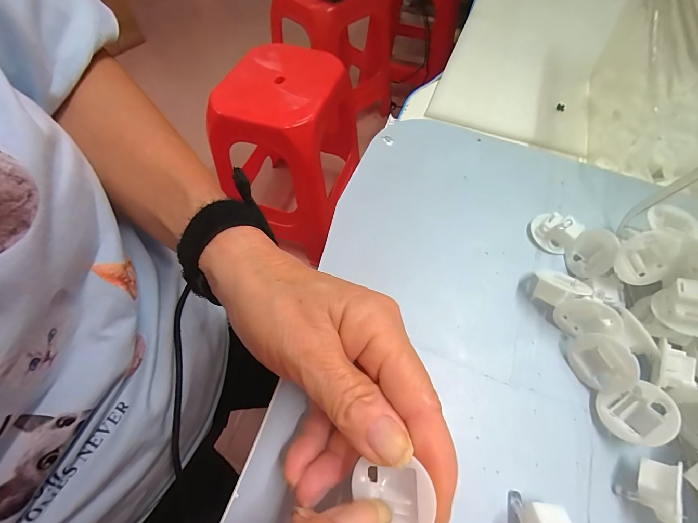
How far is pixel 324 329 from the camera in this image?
131 millimetres

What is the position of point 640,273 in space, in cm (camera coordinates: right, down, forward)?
(17.5, 0.7, 19.2)

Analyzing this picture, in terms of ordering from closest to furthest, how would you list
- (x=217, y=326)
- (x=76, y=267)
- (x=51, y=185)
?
(x=51, y=185)
(x=76, y=267)
(x=217, y=326)

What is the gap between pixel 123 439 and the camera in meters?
0.223

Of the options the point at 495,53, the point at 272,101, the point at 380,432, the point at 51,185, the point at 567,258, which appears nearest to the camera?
the point at 380,432

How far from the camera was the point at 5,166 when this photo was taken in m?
0.138

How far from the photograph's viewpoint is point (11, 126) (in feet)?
0.481

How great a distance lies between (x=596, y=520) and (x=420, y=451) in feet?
0.394

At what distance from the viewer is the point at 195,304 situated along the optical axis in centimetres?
29.6

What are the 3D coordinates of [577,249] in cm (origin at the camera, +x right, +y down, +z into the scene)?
(15.9, -0.8, 22.2)

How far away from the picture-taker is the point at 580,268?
216 millimetres

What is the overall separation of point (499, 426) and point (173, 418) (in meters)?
0.238

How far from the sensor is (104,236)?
0.194 meters

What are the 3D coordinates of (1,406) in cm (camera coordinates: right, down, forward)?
(-16.2, 6.7, 14.9)

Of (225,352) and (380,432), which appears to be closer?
(380,432)

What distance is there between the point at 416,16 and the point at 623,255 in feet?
6.689

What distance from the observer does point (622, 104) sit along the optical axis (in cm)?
37.0

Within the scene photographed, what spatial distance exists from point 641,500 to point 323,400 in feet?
0.558

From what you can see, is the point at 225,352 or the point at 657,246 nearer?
the point at 657,246

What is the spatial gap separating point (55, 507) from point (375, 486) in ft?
0.705

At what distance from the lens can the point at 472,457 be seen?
17.4 centimetres

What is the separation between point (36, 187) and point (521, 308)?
0.275 metres

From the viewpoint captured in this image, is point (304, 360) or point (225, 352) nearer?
point (304, 360)
